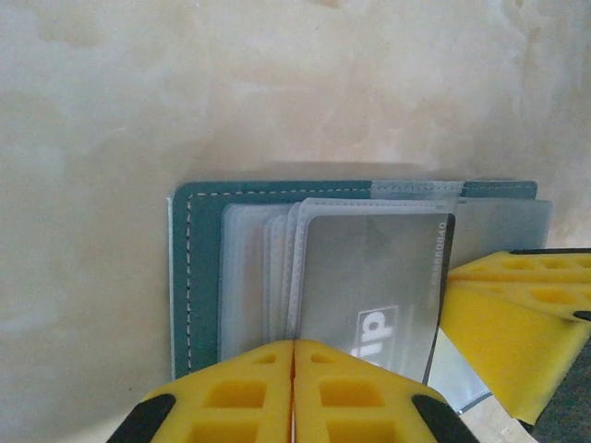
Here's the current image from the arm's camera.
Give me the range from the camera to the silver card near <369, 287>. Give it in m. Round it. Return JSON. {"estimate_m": 0.10}
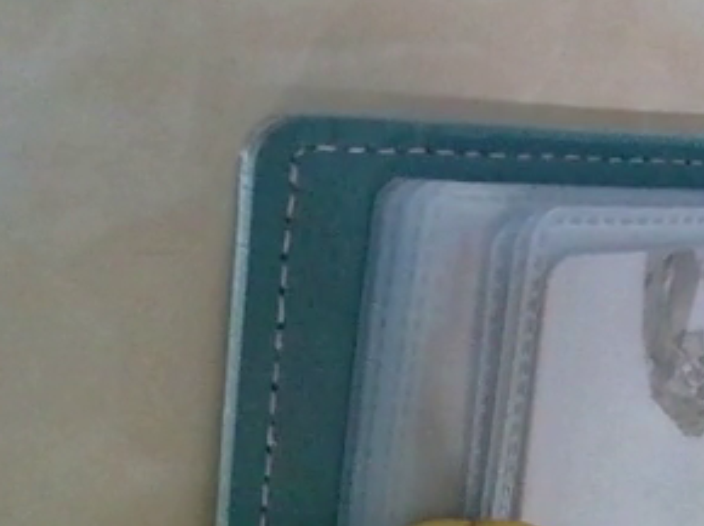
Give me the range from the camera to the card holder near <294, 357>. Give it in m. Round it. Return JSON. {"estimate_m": 0.09}
